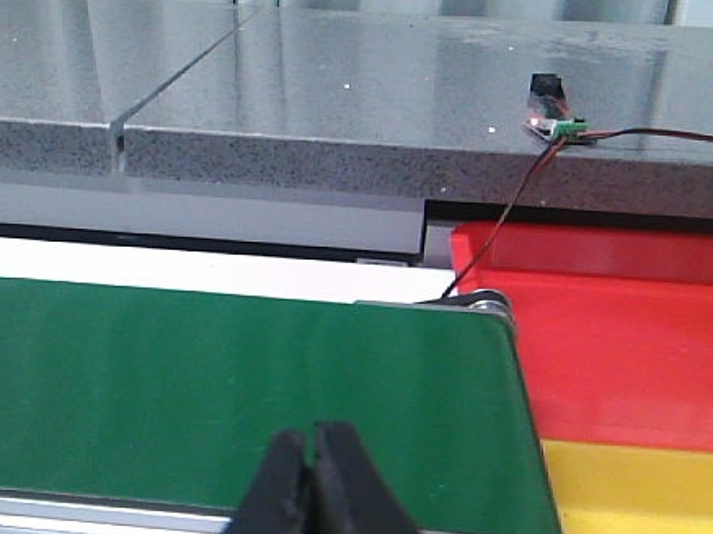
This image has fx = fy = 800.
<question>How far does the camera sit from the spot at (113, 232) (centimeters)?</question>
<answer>60.9 centimeters.</answer>
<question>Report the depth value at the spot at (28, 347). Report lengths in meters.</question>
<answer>0.343 meters.</answer>
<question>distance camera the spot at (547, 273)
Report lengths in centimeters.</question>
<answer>59.3 centimeters.</answer>
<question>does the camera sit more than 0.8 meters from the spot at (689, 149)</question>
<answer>Nope.</answer>
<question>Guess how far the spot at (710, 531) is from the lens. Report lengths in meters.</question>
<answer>0.370 meters.</answer>
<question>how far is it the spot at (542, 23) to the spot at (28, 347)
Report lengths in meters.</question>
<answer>0.923 meters.</answer>
